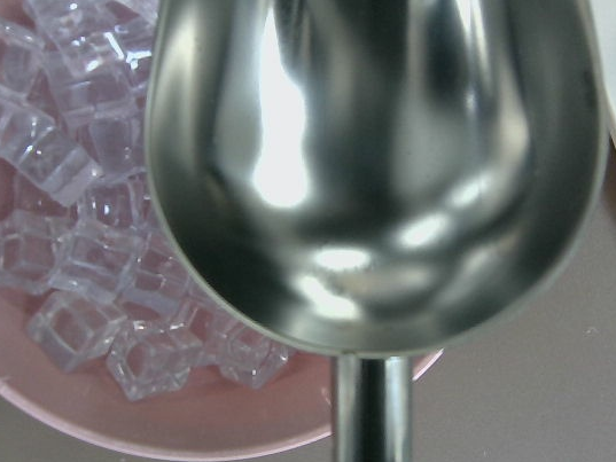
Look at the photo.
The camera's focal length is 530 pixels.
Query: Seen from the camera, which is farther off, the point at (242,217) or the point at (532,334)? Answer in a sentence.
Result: Comparing how far the point at (242,217) and the point at (532,334) are from the camera, the farther is the point at (532,334).
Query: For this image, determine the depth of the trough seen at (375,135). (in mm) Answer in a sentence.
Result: Seen from the camera, the trough seen at (375,135) lies at a depth of 133 millimeters.
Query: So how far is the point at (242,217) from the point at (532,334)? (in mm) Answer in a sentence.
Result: The straight-line distance between the point at (242,217) and the point at (532,334) is 212 millimeters.
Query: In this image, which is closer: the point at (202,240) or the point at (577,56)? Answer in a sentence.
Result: Between the point at (202,240) and the point at (577,56), the lens is nearest to the point at (202,240).
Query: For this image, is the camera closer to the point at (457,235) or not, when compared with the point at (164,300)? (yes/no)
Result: yes
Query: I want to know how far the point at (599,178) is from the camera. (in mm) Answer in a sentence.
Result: Relative to the camera, the point at (599,178) sits at a depth of 156 millimeters.
